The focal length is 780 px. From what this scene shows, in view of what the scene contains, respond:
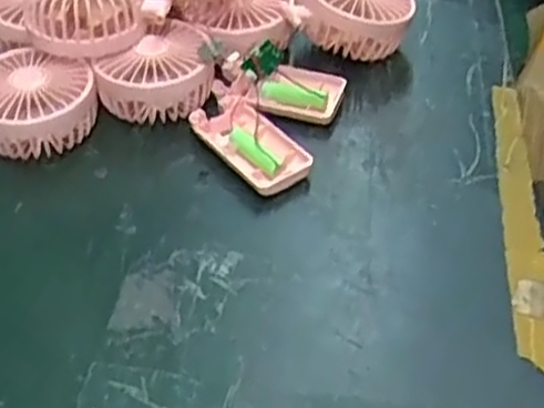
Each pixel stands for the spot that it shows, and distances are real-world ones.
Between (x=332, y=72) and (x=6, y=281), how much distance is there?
0.928 feet

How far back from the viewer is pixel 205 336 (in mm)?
440

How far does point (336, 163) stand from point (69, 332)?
0.21 m

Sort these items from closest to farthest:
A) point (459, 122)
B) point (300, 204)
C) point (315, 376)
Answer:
point (315, 376) < point (300, 204) < point (459, 122)

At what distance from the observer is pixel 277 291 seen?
1.521 feet

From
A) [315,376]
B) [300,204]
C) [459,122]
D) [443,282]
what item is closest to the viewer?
[315,376]

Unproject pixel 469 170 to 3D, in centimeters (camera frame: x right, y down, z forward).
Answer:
(13.2, -2.3, 52.7)

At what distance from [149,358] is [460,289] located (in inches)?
7.27

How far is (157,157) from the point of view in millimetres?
545

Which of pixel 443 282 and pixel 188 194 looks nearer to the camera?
pixel 443 282

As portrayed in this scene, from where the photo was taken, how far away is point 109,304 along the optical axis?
45.9 centimetres

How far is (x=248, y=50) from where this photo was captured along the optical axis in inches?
22.67

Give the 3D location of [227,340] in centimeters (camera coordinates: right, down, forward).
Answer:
(-2.5, 7.7, 43.8)

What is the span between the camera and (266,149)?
530 millimetres

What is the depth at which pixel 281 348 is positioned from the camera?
43.4 centimetres

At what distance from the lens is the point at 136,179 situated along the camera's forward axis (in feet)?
1.73

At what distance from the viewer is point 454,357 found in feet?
1.40

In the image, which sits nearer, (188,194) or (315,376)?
(315,376)

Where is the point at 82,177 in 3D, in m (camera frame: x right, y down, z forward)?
(-0.130, -0.018, 0.532)

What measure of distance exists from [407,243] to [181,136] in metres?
0.18

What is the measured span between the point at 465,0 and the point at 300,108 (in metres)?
0.22

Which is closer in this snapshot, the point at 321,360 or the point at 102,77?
the point at 321,360

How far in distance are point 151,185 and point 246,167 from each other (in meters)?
0.07
